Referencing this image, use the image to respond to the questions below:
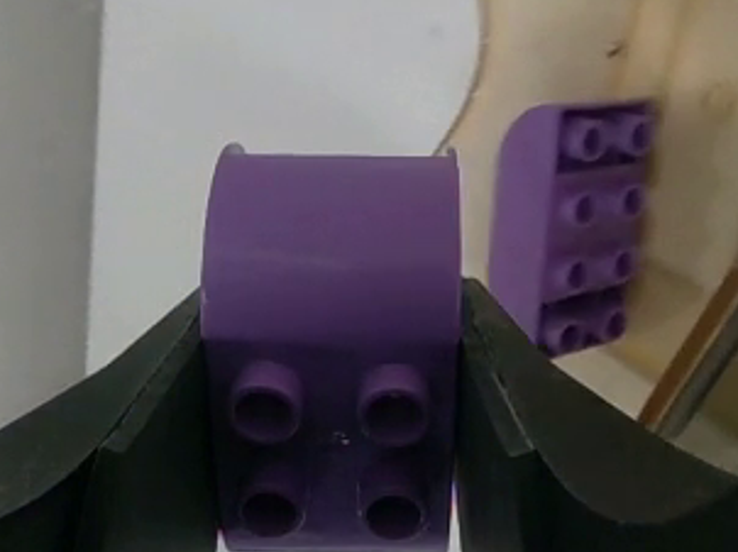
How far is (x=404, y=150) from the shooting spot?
308 mm

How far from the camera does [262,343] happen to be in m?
0.120

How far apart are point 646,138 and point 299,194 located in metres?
0.129

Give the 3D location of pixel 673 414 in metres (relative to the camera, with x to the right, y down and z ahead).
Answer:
(0.053, 0.024, 0.171)

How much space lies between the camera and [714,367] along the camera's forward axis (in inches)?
6.70

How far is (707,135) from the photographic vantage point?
0.219 m

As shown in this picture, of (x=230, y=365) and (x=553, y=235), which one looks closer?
(x=230, y=365)

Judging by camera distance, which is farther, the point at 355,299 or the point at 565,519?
the point at 355,299

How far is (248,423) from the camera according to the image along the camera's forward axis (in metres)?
0.122

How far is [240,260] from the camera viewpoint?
120mm

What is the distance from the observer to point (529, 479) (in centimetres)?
7.6

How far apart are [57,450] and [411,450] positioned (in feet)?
0.170

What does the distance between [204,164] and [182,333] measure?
306 millimetres

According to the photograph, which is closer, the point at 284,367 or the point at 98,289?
the point at 284,367

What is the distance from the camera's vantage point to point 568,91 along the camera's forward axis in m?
0.233

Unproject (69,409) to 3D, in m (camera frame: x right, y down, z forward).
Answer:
(-0.029, 0.013, 0.097)

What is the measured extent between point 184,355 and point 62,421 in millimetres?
21

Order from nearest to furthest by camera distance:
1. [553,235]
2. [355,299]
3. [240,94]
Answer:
[355,299] → [553,235] → [240,94]

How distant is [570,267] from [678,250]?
29 millimetres

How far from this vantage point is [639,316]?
24.4cm

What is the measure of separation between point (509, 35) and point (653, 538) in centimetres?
18.5

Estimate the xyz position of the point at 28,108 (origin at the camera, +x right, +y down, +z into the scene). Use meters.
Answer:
(-0.204, -0.100, 0.571)

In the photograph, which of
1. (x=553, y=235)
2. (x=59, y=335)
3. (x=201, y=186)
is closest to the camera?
(x=553, y=235)
